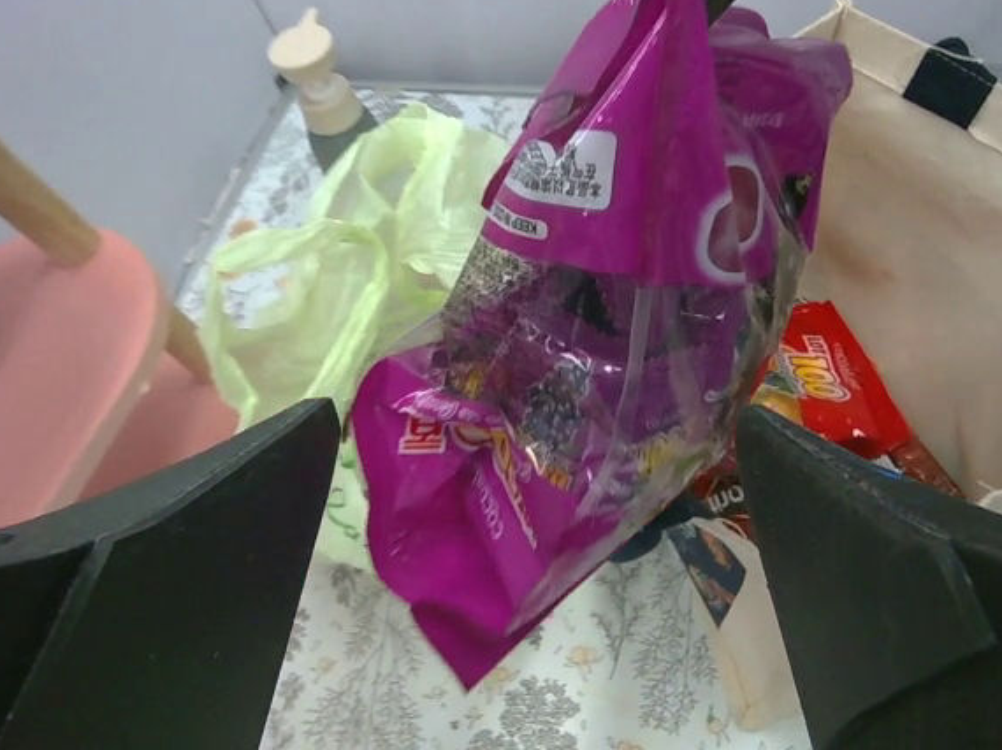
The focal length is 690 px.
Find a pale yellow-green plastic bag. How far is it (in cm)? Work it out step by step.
Location: (326, 276)
Opposite edges: (223, 395), (466, 126)
Apparent span = sqrt((466 - 223)^2 + (395 - 126)^2) = 363 px
Real span ≈ 21.5 cm
Distance from the camera = focal length * real span / apparent span = 690 * 21.5 / 363 = 40.9 cm
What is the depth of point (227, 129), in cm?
74.6
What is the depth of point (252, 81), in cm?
77.7
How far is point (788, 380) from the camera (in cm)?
46.3
